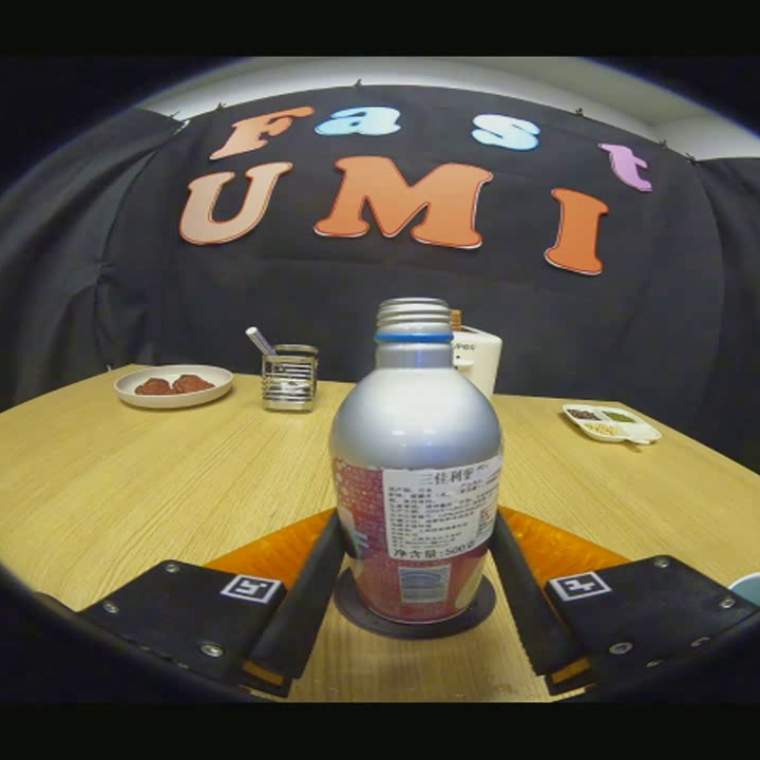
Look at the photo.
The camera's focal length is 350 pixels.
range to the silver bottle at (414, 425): 10.1 centimetres
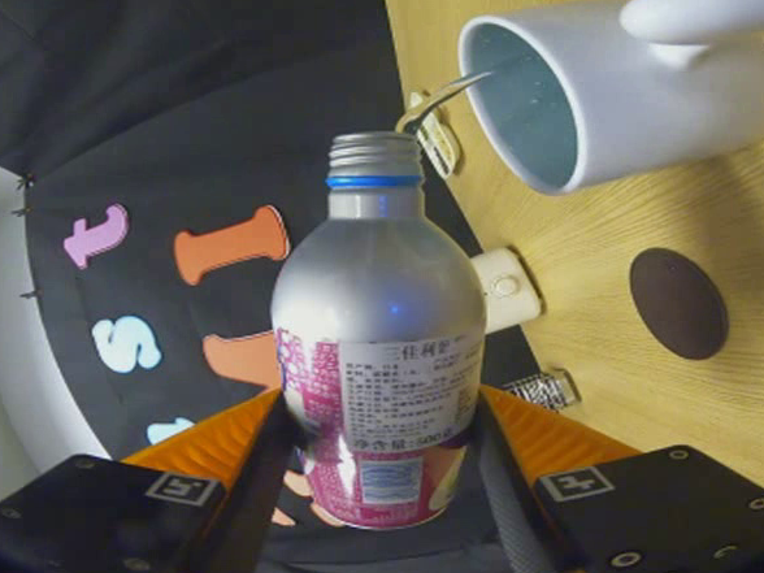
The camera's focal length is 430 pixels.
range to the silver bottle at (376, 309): 9.9 centimetres
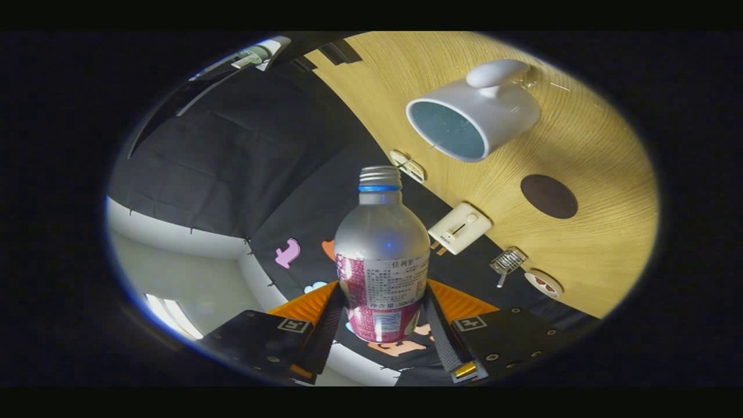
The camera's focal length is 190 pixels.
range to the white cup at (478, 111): 6.3 centimetres
